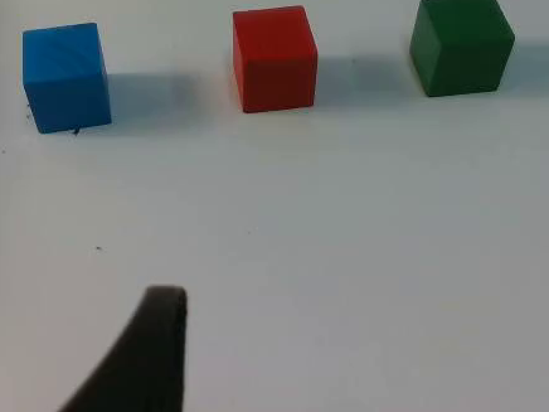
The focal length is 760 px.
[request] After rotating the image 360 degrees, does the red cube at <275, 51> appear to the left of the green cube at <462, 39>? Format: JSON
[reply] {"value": "yes"}
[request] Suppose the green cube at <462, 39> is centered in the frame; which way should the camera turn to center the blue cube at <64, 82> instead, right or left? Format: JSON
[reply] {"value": "left"}
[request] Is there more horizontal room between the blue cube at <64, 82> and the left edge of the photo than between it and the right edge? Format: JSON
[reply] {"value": "no"}
